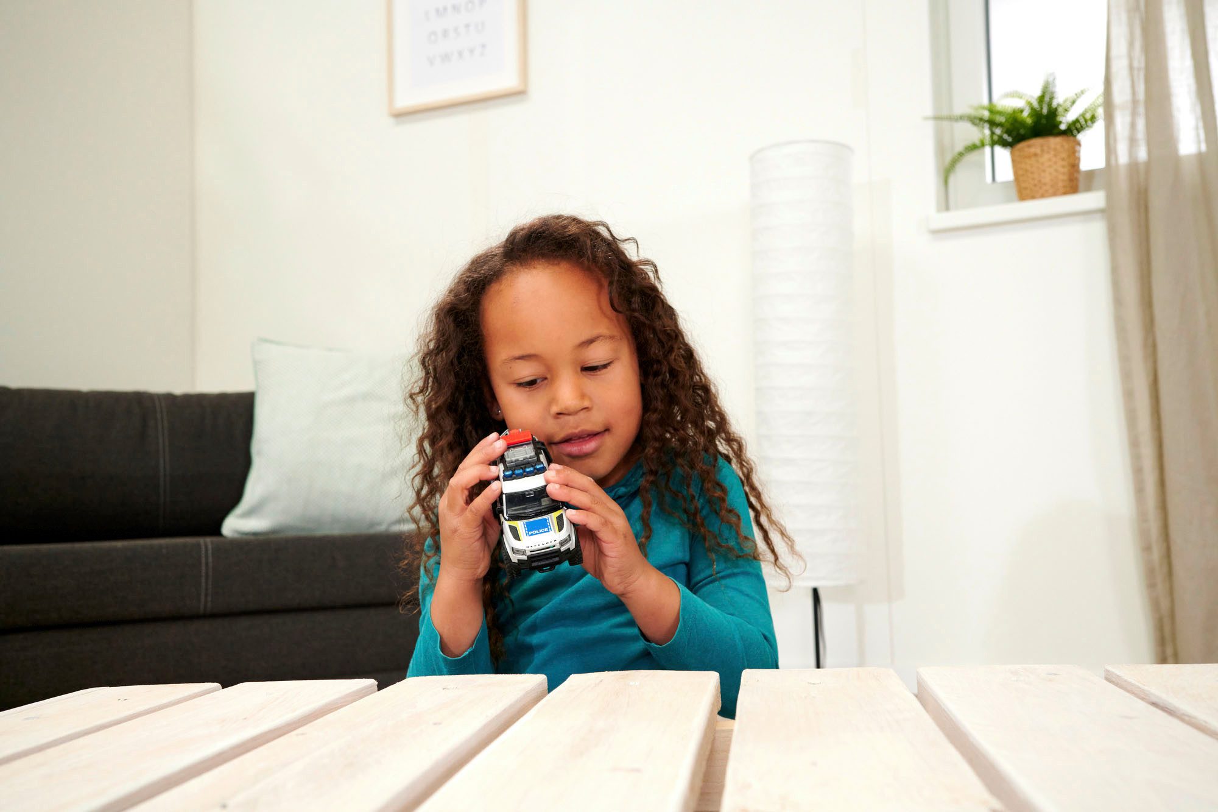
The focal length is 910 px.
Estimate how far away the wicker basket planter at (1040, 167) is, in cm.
199.0
